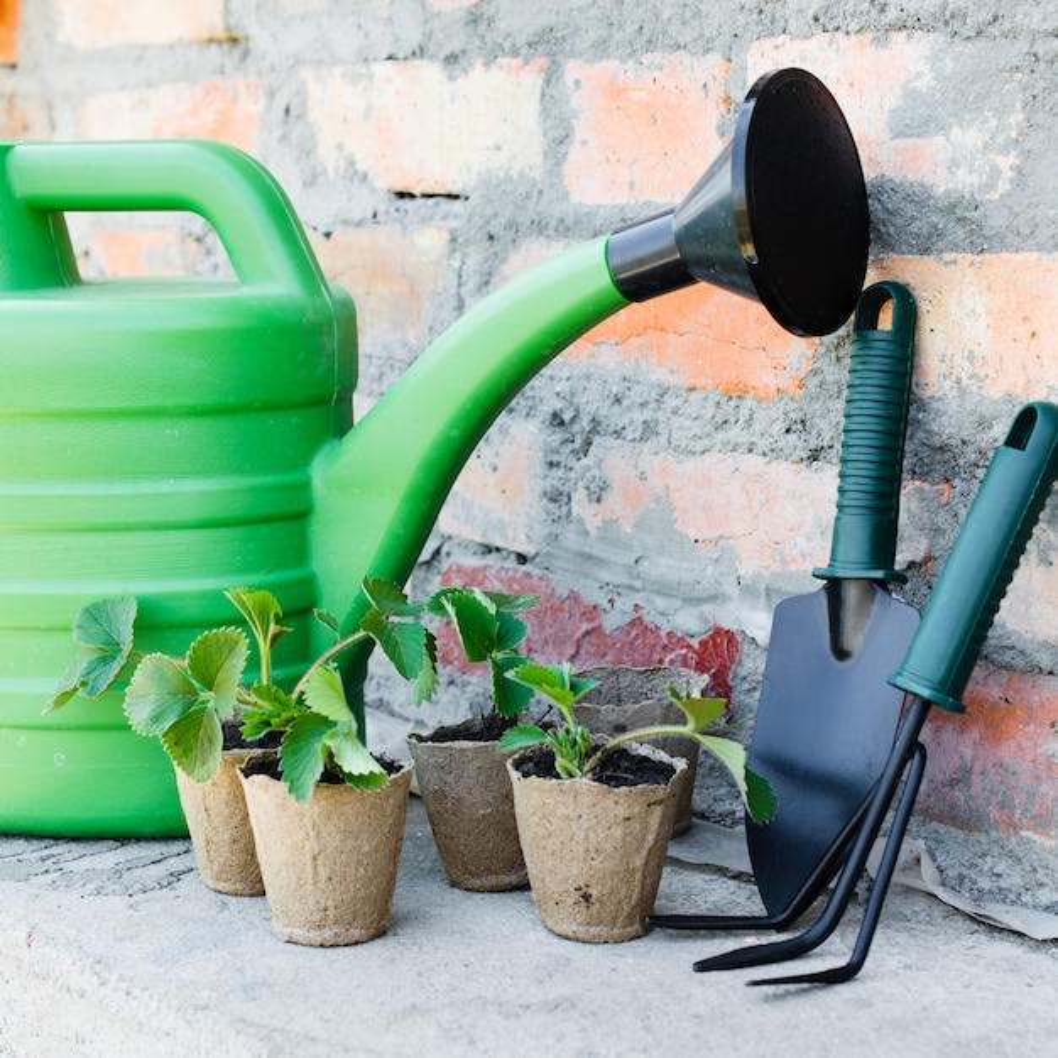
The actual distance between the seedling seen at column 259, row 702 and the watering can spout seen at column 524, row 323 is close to 20.2cm.
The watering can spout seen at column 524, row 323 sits 106.2cm from the camera.
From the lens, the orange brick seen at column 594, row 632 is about 121.1cm away.
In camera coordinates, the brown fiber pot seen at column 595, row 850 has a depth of 99.0cm.
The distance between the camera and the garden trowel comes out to 106.0cm.
